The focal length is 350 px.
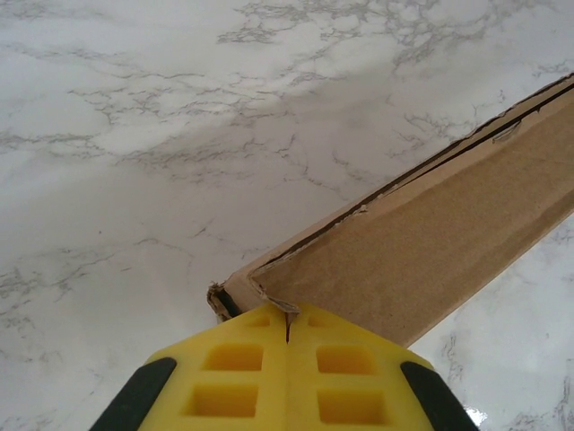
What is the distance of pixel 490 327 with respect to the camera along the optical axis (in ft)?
0.97

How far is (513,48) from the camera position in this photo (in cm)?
45.4

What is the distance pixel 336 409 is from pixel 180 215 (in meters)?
0.25

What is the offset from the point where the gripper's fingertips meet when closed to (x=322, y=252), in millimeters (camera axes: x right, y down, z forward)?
(10, -18, 14)

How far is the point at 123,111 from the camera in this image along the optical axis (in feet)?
1.04

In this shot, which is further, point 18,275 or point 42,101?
point 42,101

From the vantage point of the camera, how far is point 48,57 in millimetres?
325

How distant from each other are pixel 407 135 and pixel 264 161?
0.512 ft

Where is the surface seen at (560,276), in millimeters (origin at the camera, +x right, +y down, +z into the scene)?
(258, 58, 327)

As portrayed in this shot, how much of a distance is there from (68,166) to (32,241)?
0.07 meters

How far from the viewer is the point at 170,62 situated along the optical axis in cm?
34.8

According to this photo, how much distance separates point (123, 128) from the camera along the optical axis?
309 mm

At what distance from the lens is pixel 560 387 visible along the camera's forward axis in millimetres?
284

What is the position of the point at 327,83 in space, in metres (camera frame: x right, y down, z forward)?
(0.045, -0.138, 0.372)

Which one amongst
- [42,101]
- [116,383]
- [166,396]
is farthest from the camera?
[42,101]

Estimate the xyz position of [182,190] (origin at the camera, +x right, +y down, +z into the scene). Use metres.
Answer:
(-0.087, -0.020, 0.296)

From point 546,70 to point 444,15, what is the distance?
149 mm

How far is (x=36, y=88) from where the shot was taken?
0.31 meters

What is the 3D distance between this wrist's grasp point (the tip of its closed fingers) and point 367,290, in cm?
2.9

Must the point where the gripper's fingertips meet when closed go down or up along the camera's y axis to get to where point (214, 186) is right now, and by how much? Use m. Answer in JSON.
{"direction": "up", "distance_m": 0.053}

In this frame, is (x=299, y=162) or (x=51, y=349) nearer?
(x=51, y=349)

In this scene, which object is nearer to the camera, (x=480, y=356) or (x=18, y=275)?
(x=18, y=275)

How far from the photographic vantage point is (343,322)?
80 millimetres

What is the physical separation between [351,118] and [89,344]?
301 mm

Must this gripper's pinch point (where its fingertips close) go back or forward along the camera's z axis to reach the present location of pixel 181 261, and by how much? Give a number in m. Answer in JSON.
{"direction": "forward", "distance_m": 0.177}

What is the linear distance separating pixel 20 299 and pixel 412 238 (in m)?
0.26

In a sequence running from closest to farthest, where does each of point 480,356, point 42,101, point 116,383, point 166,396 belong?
point 166,396, point 116,383, point 480,356, point 42,101
